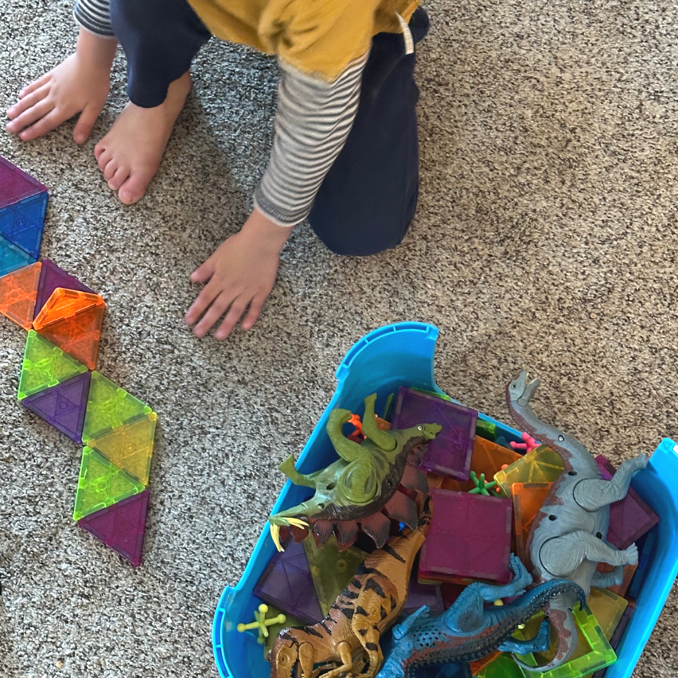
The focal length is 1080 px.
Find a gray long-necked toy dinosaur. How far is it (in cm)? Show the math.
Pixel: (571, 519)
Endpoints: (537, 379), (571, 653)
Apparent size = √((571 − 537)² + (653 − 379)²) = 276 px
True size ≈ 25.0 cm
Depth = focal length × true size / apparent size = 1080 × 25.0 / 276 = 97.8 cm
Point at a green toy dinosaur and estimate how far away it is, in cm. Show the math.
Pixel: (358, 484)
Endpoints: (278, 547), (438, 424)
Apparent size = √((438 − 278)² + (547 − 424)²) = 202 px
True size ≈ 18.0 cm
Depth = focal length × true size / apparent size = 1080 × 18.0 / 202 = 96.2 cm
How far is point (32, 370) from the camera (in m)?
1.15
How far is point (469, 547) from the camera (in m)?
0.99
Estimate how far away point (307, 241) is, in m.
1.21
